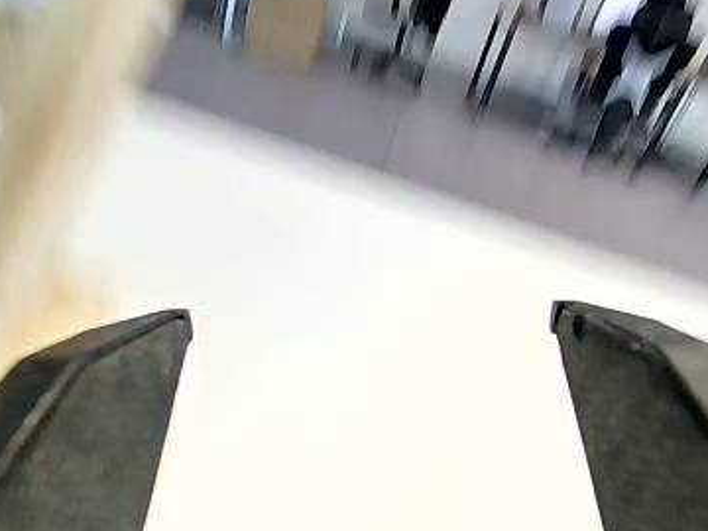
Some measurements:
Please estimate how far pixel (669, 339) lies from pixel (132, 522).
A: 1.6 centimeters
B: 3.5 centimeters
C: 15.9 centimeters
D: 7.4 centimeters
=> D
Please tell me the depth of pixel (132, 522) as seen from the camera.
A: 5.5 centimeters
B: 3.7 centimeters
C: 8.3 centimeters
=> C
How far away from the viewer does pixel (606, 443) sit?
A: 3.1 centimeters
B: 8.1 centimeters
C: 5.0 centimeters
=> B
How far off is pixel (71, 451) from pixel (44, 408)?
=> 0.6 centimeters
